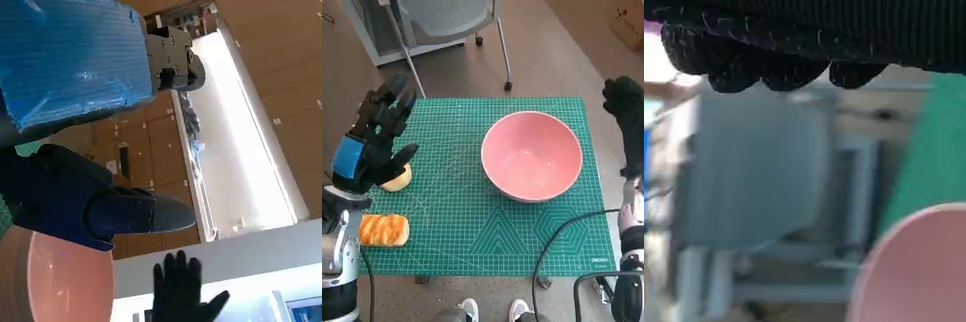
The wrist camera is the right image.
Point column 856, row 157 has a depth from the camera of 144.2 centimeters.
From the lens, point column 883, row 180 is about 151.6 centimeters away.
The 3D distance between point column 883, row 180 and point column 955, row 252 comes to 130.5 centimeters.
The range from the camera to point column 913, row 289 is 24.3 centimeters.
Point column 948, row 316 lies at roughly 23.5 centimeters from the camera.
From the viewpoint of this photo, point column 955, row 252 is 22.4 centimeters away.
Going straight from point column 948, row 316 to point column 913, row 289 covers 1.9 centimeters.
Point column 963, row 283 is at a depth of 22.9 centimeters.
